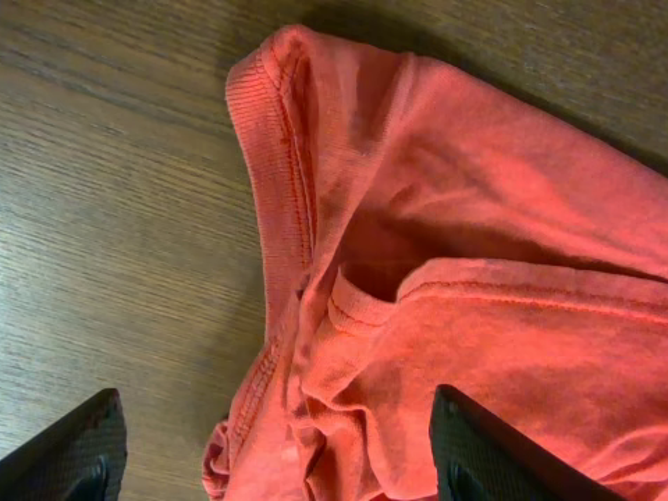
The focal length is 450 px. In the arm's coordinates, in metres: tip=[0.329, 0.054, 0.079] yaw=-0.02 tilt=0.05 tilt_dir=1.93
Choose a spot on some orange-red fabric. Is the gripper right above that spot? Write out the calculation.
Orange-red fabric: at (489, 255)
Spot straight below the gripper: (283, 268)
Offset right in the image ≈ 0.072 m
Offset up in the image ≈ 0.005 m
Image right, in the arm's axes = (cos(yaw), sin(yaw)) = (cos(-0.02), sin(-0.02)) = (1.000, -0.020)
Image up, in the arm's axes = (-sin(yaw), cos(yaw)) = (0.020, 1.000)
Move = offset right × image right + offset up × image up = 0.072 × (1.000, -0.020) + 0.005 × (0.020, 1.000) = (0.072, 0.004) m
New position = tip + move = (0.329, 0.054) + (0.072, 0.004) = (0.401, 0.058) m
Distance to move = √(0.072² + 0.004²) = 0.072 m
Lined up (within 0.02 m)? 0.072 ≥ 0.02, so no
